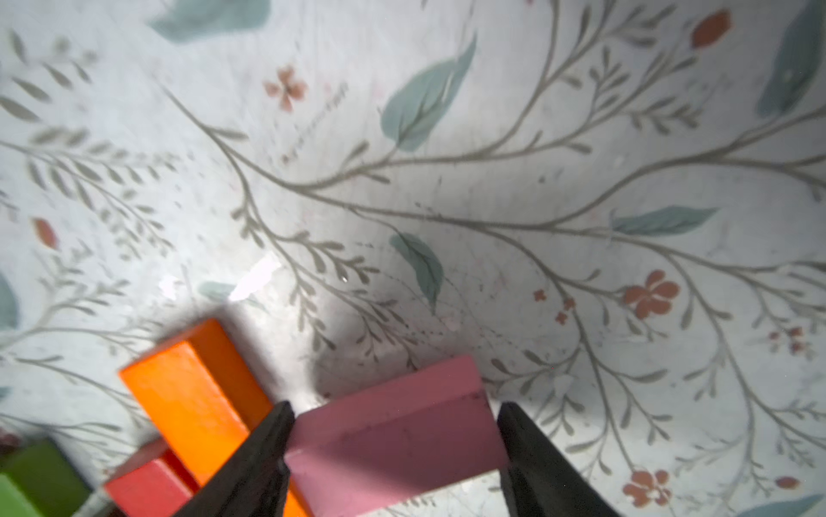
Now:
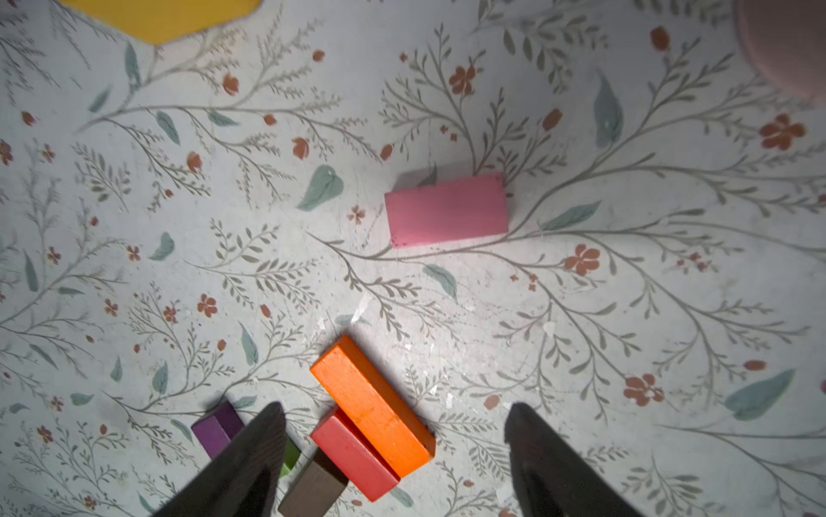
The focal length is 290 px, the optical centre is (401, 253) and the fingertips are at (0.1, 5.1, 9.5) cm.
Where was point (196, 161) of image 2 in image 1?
out of view
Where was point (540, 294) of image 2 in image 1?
[568, 332]
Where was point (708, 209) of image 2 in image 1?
out of view
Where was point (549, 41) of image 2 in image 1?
out of view
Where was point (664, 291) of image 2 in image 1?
[735, 369]
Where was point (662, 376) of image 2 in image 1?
[679, 477]
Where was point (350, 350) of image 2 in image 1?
[214, 350]
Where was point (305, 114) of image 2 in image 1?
out of view
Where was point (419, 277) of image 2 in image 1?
[380, 250]
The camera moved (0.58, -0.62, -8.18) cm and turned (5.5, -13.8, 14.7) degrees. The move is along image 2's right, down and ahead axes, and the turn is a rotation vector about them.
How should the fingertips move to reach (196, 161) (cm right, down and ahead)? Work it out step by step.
In image 1: out of view, so can't triangulate
Depth by eye ≈ 18.9 cm
Right of the camera ≈ -13.3 cm
Down from the camera ≈ -5.6 cm
From the fingertips = (right, down, depth) − fingertips = (-13.3, -5.6, 18.9) − (0.1, 5.1, 9.5) = (-13.4, -10.7, 9.4) cm
Between the fingers? no
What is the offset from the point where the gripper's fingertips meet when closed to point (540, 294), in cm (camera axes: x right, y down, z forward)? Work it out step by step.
In image 1: (568, 332)
Lens distortion: small
Corrected for the turn = (568, 332) rotated by (-5.5, 13.8, -14.7) degrees = (709, 316)
Disparity in x = 709 − 540 = 169 px
Pixels from centre = 709 − 401 = 308 px
Depth = (focal length × move right − pixels from centre × move ahead) ÷ disparity = (290 × 0.58 − 308 × (-8.18)) ÷ 169 = (168.2 − (-2519.44)) ÷ 169 = 2687.64 ÷ 169 = 15.9 cm
Right of the camera = (x − centre x) × depth ÷ focal length = (540 − 401) × 15.9 ÷ 290 = 7.6 cm
Down from the camera = (y − centre y) × depth ÷ focal length = (294 − 253) × 15.9 ÷ 290 = 2.2 cm
From the fingertips = (right, down, depth) − fingertips = (7.6, 2.2, 15.9) − (0.1, 5.1, 9.5) = (7.5, -2.9, 6.4) cm
Between the fingers? no
